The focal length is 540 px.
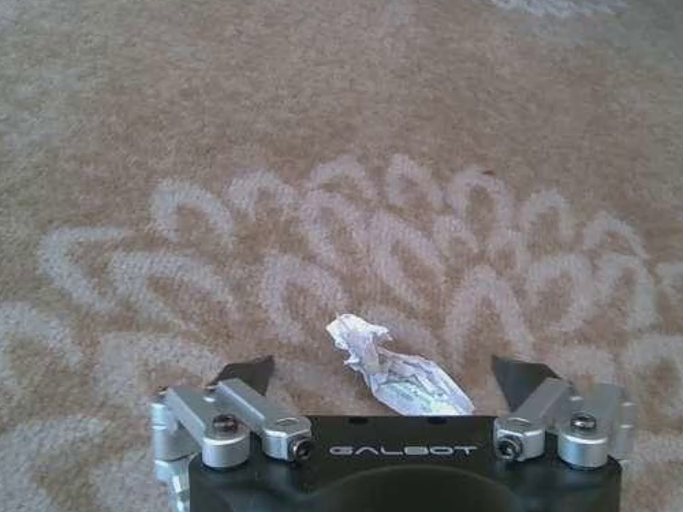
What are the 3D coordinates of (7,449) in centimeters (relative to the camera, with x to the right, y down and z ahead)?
(-11.3, 6.6, 18.3)

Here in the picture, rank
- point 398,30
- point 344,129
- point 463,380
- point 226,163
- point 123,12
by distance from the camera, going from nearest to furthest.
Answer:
point 463,380 → point 226,163 → point 344,129 → point 123,12 → point 398,30

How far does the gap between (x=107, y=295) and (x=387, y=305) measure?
123 millimetres

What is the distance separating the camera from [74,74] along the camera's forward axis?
13.08 inches

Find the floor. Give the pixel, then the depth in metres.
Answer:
[502,135], 0.363 metres

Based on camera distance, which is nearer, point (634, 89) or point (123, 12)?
point (123, 12)

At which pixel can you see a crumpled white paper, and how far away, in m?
[396, 373], 0.218 m

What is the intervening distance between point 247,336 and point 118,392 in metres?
0.054

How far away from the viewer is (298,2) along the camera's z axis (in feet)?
1.480

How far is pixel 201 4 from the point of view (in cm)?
42.1

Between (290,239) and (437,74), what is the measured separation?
0.214 meters

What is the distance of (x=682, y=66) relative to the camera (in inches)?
19.54

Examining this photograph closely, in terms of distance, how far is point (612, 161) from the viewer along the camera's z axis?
1.194ft

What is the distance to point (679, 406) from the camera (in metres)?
0.236

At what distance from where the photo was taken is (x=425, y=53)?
0.424 meters

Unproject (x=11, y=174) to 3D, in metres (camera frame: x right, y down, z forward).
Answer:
(-0.164, -0.041, 0.268)

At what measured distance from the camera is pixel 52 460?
7.20 inches

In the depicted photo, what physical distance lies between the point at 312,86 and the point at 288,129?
0.055 meters

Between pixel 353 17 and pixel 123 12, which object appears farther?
pixel 353 17
